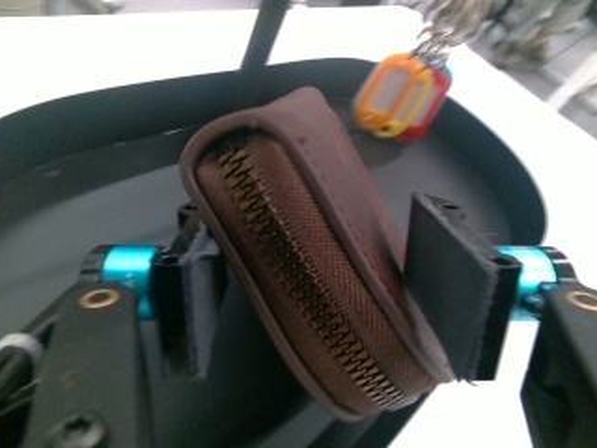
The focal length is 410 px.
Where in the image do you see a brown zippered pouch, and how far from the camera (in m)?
(306, 252), 0.086 m

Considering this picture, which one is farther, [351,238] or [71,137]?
[71,137]

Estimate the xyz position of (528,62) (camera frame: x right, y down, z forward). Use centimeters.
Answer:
(156.0, -109.6, 279.5)

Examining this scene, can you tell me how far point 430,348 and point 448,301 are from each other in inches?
0.58

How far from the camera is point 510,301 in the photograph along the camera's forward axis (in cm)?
7.5

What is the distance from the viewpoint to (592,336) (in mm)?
63

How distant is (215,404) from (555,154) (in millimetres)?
352

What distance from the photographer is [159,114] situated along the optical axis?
175mm

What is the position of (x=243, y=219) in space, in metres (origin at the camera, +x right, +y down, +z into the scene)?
(-0.012, -0.001, 0.086)

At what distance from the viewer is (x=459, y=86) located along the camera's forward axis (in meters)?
0.374

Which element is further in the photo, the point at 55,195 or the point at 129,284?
the point at 55,195

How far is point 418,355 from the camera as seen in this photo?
0.093 metres

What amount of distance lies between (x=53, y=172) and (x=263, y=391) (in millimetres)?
111

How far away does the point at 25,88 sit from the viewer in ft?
0.602

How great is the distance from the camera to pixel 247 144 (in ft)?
0.275

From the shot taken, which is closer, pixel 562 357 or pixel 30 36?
pixel 562 357

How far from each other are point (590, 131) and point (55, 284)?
2.791 metres

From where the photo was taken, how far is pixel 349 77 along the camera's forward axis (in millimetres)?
253
